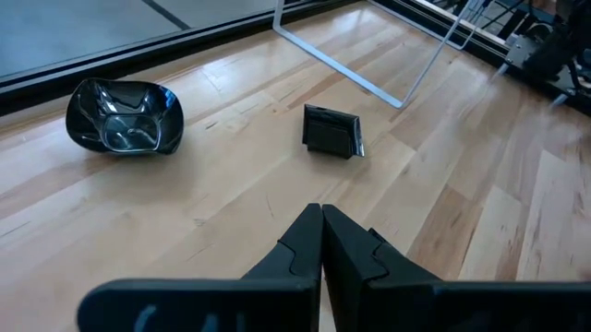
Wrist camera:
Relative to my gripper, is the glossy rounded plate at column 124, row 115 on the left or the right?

left

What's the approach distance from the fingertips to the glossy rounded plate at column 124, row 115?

~155 millimeters

